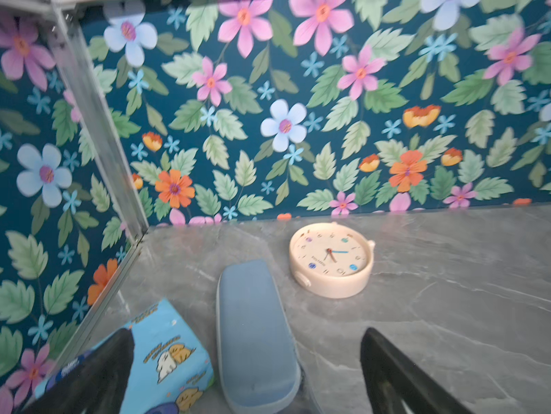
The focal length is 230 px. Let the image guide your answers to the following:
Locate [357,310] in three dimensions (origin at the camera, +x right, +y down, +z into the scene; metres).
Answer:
(0.110, 0.133, 0.329)

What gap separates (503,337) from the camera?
0.30 metres

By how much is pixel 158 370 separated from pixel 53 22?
0.48 m

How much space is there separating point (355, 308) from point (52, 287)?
44.6 cm

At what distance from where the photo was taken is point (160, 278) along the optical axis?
0.38 meters

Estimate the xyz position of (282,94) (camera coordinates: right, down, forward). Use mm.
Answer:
(9, -193, 429)

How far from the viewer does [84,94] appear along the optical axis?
0.38 metres

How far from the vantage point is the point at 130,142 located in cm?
44.6

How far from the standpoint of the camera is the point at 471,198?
55.0 centimetres

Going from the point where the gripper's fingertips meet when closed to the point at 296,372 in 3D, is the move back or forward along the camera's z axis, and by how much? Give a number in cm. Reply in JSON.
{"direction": "forward", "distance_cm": 14.4}

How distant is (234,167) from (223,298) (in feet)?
0.89

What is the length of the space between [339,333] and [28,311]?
413 millimetres

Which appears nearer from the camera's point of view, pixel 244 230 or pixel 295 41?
pixel 295 41

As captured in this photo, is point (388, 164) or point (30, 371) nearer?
point (30, 371)

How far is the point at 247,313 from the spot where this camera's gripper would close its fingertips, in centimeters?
19.1

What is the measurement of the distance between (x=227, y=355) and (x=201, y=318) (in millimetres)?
94

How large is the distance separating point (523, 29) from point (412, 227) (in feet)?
1.07

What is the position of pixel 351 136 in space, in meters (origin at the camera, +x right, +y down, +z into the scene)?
(0.145, -0.130, 0.477)

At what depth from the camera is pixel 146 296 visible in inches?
13.80

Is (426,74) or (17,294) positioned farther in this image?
(426,74)

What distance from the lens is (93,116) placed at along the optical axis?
403 mm

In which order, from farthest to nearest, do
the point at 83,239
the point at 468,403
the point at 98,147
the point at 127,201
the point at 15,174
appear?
the point at 127,201 > the point at 98,147 > the point at 83,239 > the point at 15,174 > the point at 468,403

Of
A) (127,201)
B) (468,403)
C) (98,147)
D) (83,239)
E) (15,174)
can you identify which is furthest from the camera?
(127,201)

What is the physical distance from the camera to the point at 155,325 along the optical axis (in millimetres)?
238

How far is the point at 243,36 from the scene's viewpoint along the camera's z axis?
382 millimetres

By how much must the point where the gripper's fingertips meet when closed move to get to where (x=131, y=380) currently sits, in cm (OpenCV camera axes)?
(-11.9, 9.5, 10.1)

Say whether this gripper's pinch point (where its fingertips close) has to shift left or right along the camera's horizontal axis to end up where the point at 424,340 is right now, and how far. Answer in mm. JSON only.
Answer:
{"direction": "right", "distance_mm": 188}
